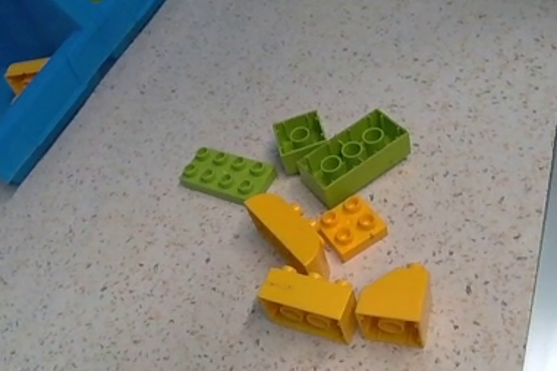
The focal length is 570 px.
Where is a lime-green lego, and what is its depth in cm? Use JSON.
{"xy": [349, 160], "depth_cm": 35.2}
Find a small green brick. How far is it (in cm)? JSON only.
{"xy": [299, 134], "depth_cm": 38.0}
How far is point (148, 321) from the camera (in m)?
0.355
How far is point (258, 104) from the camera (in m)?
0.435
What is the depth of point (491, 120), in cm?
35.9
